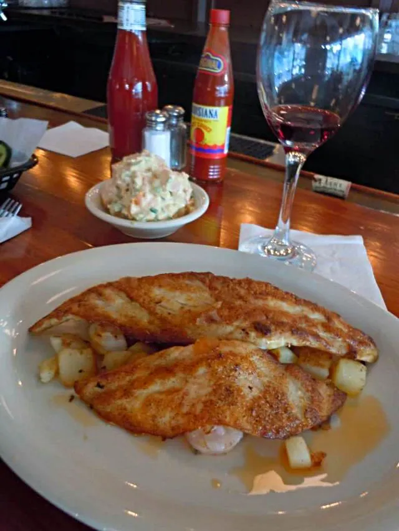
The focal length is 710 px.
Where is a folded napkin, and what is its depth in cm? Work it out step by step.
Position in the image: (333, 259)
Endpoints: (243, 223), (379, 288)
Apparent size = √((379 - 243)² + (288 - 223)²) = 151 px
True size ≈ 12.9 cm
Distance = focal length · true size / apparent size = 710 · 12.9 / 151 = 60.7 cm
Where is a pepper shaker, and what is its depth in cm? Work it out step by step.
Position in the image: (177, 136)
Endpoints: (174, 105), (179, 169)
Apparent size = √((179 - 174)² + (169 - 105)²) = 64 px
True size ≈ 6.8 cm
Distance = focal length · true size / apparent size = 710 · 6.8 / 64 = 75.4 cm
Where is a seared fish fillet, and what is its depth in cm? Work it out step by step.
Position in the image: (212, 312)
Endpoints: (40, 320), (372, 340)
Apparent size = √((372 - 40)² + (340 - 320)²) = 333 px
True size ≈ 22.5 cm
Distance = focal length · true size / apparent size = 710 · 22.5 / 333 = 48.0 cm
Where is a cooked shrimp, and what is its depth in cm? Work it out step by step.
Position in the image: (214, 439)
Endpoints: (188, 441), (242, 437)
Apparent size = √((242 - 188)² + (441 - 437)²) = 54 px
True size ≈ 3.2 cm
Distance = focal length · true size / apparent size = 710 · 3.2 / 54 = 42.1 cm
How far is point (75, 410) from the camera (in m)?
0.44
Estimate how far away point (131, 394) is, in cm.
44.0
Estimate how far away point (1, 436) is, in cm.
41.5
